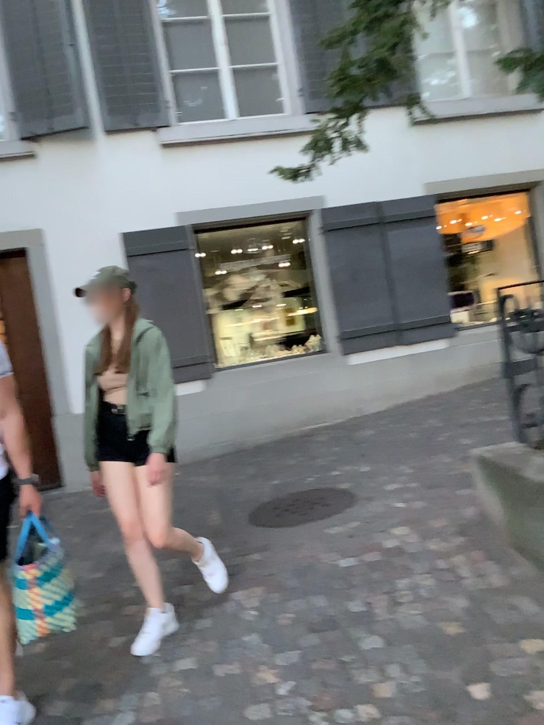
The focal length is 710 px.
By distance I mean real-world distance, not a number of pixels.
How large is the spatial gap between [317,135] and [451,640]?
76.4 inches

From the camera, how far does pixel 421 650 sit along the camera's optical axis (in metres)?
2.69

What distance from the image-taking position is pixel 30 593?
99.5 inches

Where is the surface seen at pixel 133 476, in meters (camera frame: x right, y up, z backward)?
(-0.60, -0.49, -3.07)

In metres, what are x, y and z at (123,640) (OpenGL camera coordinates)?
(-0.66, -1.23, -3.16)

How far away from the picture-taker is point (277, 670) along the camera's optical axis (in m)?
2.71

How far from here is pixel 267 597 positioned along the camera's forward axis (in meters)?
3.36

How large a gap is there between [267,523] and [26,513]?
2.09 m

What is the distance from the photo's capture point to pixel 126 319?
3.10 meters

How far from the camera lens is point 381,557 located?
141 inches

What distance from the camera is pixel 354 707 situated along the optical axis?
2.43m

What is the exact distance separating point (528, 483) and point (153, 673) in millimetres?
1817

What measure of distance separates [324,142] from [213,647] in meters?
2.05

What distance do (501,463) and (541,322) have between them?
0.72 meters

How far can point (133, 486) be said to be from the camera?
307cm

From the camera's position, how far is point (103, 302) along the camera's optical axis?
10.1 feet

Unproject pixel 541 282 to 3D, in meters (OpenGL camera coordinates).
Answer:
(1.36, 0.40, -3.61)
